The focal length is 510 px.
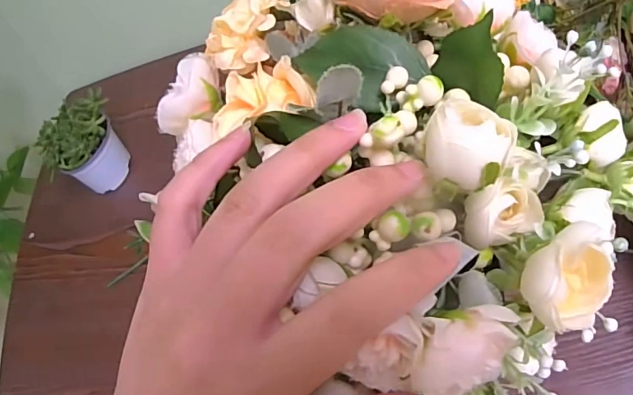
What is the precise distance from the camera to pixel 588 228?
134mm

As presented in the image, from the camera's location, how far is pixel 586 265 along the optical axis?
133mm

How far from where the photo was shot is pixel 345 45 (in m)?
0.20

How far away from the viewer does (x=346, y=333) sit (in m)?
0.13

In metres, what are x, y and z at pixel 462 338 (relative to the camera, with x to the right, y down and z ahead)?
(0.042, 0.042, 0.141)

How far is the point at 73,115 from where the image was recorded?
0.58 metres

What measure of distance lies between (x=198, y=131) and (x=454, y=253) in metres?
0.12

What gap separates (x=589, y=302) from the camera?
0.14 meters

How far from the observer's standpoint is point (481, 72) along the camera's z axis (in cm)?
17.8

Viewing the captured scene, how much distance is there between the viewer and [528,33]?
207 millimetres

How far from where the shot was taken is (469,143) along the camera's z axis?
14.0 cm

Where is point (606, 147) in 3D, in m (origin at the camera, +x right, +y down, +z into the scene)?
(0.115, -0.020, 0.178)

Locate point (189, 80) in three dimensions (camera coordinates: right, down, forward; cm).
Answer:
(-5.6, -4.9, 21.2)
